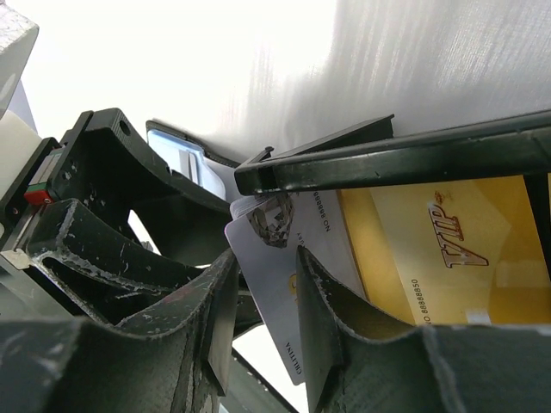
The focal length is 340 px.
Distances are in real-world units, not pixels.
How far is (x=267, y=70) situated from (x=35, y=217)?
0.135m

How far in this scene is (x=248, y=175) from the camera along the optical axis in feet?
0.372

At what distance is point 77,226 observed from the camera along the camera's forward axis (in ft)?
0.342

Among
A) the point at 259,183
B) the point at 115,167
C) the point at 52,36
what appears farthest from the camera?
the point at 52,36

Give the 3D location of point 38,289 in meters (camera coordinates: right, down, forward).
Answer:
(-0.083, 0.028, 0.117)

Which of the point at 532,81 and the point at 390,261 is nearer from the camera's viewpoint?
the point at 532,81

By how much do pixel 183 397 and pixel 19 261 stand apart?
80 mm

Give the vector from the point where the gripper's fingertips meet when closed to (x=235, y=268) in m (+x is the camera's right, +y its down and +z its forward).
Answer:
(-0.012, 0.002, -0.020)

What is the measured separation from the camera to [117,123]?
0.151 metres

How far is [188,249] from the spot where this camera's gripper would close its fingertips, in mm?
70

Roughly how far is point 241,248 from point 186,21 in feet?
0.565

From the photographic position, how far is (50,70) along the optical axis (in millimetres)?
443

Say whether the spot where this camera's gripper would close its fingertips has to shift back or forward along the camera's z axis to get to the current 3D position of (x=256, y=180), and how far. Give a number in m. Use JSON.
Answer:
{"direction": "back", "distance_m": 0.038}

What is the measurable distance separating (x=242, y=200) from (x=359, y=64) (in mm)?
83

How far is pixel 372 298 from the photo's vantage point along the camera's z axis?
0.167m

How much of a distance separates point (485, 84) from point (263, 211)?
3.66 inches

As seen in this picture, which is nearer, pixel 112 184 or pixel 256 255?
pixel 256 255

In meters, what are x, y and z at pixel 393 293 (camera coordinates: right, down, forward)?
(0.055, 0.039, 0.157)

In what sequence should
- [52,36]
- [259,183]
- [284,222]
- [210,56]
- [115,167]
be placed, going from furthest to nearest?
[52,36] → [210,56] → [115,167] → [284,222] → [259,183]

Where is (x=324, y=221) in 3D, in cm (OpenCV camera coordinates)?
(2.1, 0.5, 14.4)

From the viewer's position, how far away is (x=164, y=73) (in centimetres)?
25.9

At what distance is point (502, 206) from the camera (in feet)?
0.373

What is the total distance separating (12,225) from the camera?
0.363 ft

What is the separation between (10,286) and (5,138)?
5.4 centimetres

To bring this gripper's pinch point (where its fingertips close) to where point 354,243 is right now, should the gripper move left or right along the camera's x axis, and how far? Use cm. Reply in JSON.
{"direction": "right", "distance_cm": 4.0}

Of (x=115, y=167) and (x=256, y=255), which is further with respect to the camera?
(x=115, y=167)

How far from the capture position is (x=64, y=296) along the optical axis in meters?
0.126
